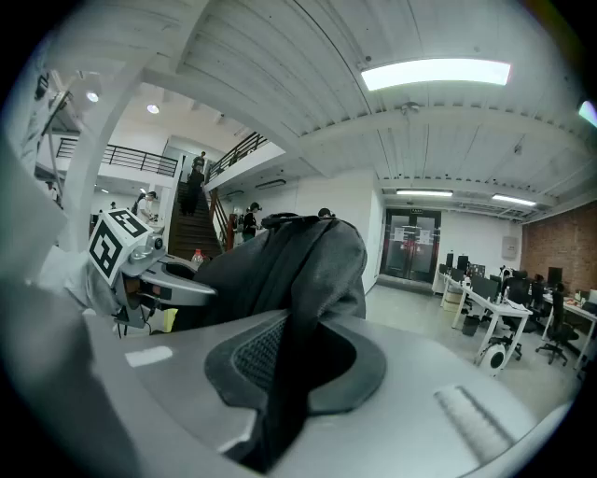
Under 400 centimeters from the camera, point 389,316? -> yes
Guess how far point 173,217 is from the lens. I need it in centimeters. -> I'd say 225.9 centimeters.
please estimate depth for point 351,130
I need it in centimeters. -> I'd estimate 146.9 centimeters.
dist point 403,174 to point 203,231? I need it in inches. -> About 208.5 inches, straight-line.
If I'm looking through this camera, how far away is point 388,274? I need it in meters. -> That's 4.239 meters.
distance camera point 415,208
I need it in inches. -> 132.3 inches from the camera.
